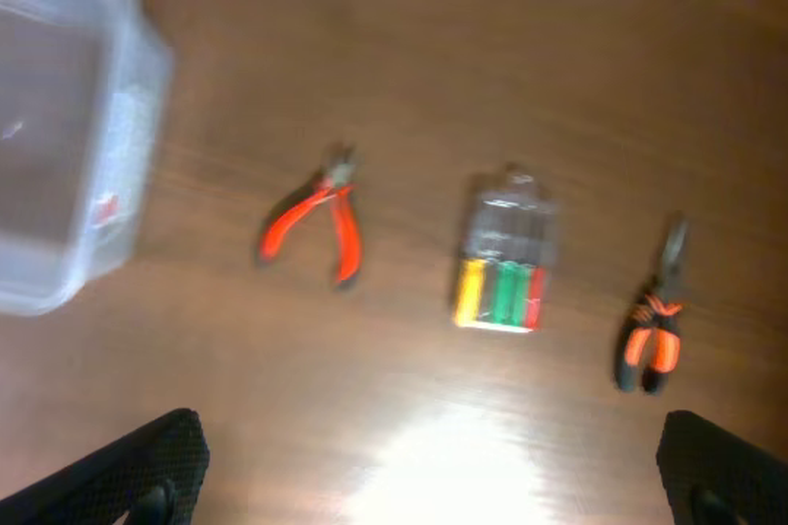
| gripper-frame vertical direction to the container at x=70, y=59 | up |
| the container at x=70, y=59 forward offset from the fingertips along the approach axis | 11.1 inches |
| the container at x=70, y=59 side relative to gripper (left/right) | left |
